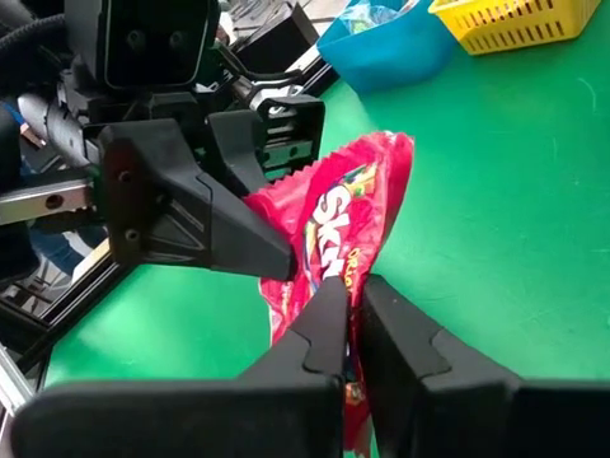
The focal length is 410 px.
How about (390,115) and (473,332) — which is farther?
(390,115)

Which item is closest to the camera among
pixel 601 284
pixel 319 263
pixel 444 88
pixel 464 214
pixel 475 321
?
pixel 319 263

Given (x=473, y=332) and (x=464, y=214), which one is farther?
(x=464, y=214)

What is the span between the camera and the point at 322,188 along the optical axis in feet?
0.41

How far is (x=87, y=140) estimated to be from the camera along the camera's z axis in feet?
0.54

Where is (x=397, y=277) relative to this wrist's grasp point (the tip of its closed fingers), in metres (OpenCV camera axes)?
(0.044, 0.012, 0.144)

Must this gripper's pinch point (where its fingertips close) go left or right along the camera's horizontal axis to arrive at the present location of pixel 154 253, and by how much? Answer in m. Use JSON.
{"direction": "left", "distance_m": 0.073}

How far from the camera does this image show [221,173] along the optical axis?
6.63 inches

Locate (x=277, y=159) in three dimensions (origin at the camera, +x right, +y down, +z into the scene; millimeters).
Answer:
(-14, -36, 217)

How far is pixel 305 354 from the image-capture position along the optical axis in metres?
0.07

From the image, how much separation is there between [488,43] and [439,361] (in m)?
0.35

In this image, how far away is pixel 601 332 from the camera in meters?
0.17

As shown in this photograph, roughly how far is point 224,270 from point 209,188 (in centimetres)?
2.9

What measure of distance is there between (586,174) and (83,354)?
1.582ft

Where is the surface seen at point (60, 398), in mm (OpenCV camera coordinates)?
(-21, 14, 35)

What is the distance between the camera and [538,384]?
0.04 meters

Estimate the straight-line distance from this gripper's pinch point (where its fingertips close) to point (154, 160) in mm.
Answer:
89

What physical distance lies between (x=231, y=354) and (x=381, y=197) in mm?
229

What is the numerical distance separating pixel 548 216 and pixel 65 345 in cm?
51.8

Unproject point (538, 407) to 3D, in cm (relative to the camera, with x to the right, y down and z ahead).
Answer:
(1.9, 1.5, 3.4)

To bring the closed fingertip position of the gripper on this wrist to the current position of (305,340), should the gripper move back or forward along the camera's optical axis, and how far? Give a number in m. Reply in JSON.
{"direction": "back", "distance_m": 0.039}

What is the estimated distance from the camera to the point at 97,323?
47.7 cm

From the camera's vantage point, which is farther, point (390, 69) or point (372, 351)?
point (390, 69)

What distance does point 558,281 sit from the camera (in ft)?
0.63

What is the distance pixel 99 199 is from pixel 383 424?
0.432ft

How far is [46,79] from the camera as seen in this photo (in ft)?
0.64

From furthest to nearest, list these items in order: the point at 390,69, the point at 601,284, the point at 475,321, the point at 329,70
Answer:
1. the point at 329,70
2. the point at 390,69
3. the point at 475,321
4. the point at 601,284
